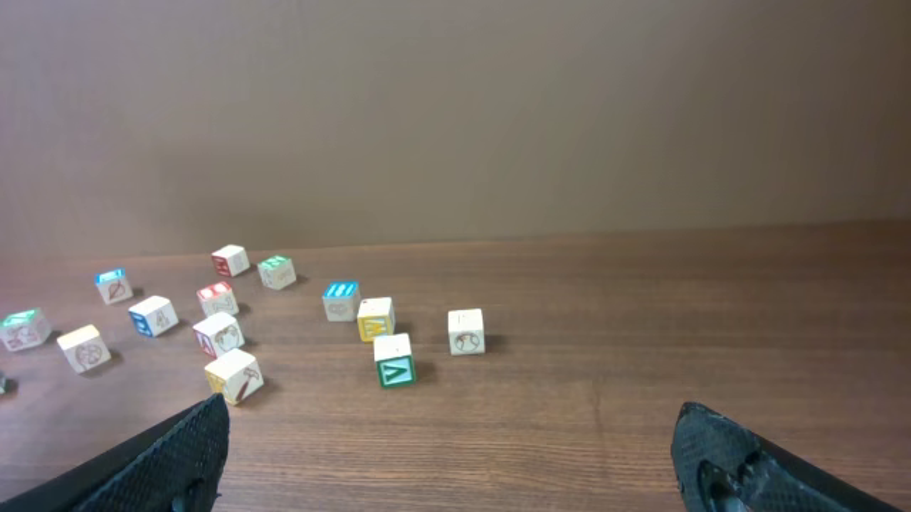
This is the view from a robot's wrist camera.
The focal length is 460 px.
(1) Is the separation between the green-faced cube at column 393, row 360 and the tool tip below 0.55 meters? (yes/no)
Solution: Yes
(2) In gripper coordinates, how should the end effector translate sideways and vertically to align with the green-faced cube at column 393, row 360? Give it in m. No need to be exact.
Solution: left: 0.05 / down: 0.16
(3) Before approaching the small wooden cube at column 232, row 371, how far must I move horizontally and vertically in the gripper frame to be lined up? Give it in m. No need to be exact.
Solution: left: 0.18 / down: 0.17
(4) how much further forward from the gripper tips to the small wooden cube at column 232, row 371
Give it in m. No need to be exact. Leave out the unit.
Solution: 0.22
